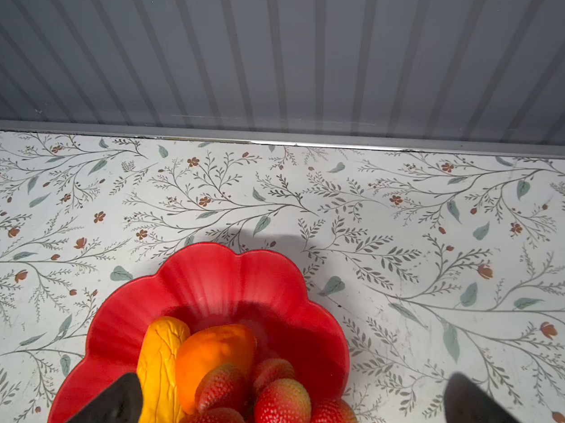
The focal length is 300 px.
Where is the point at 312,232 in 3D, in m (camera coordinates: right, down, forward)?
(0.037, 0.025, 0.384)

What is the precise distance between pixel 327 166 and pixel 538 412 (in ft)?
1.097

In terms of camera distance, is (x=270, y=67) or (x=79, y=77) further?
(x=79, y=77)

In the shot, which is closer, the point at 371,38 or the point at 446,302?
the point at 446,302

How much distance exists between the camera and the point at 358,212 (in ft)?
1.285

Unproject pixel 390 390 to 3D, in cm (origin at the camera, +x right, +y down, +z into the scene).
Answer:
(10.4, 16.1, 28.5)

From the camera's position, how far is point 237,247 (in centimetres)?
38.4

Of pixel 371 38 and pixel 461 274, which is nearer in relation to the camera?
pixel 461 274

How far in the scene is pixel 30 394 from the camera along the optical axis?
31.8 cm

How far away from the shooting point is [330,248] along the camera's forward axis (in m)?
0.369

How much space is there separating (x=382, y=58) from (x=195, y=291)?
0.350 metres

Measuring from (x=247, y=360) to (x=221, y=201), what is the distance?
0.219 metres

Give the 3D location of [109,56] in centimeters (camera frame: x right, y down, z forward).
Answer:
(-25.1, -21.1, 45.7)

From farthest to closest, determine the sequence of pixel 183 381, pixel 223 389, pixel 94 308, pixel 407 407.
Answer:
pixel 94 308 → pixel 407 407 → pixel 183 381 → pixel 223 389

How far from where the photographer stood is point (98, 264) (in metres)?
0.391

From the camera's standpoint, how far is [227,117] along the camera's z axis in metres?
0.511

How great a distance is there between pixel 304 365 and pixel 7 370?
1.043ft

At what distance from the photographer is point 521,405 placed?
0.266m

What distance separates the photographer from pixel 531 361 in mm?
283

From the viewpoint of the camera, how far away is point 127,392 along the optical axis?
8.7 centimetres

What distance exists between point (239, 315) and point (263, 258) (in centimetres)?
6.8

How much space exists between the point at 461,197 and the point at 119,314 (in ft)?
1.374

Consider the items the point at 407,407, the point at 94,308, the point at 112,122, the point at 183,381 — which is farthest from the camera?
the point at 112,122
